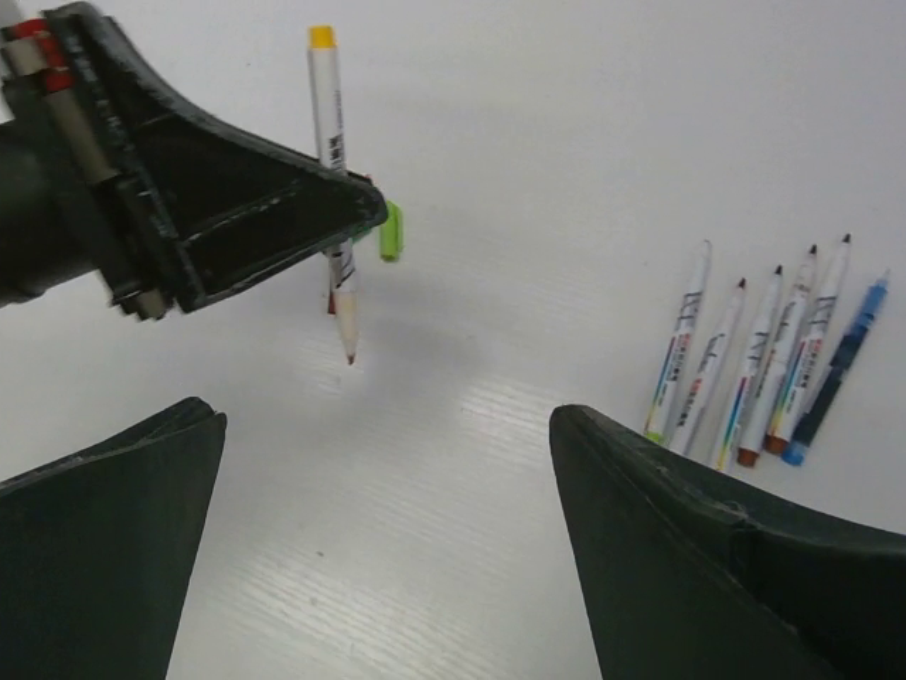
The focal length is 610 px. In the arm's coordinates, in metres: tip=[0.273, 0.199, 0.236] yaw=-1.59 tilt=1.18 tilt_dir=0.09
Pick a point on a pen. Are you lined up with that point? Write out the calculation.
Pen: pixel (871, 305)
Going straight down, the gripper lands at: (486, 476)
Gap right in the image ≈ 0.214 m
Gap up in the image ≈ 0.088 m
Image right, in the arm's axes = (cos(yaw), sin(yaw)) = (cos(-1.59), sin(-1.59)) = (-0.019, -1.000)
Image up, in the arm's axes = (-sin(yaw), cos(yaw)) = (1.000, -0.019)
Move = gap right × image right + gap up × image up = 0.214 × (-0.019, -1.000) + 0.088 × (1.000, -0.019) = (0.084, -0.216) m
Target = tip + move = (0.273, 0.199) + (0.084, -0.216) = (0.357, -0.017) m
Distance to move = √(0.084² + (-0.216)²) = 0.232 m
Lined up (within 0.02 m)? 0.232 ≥ 0.02, so no
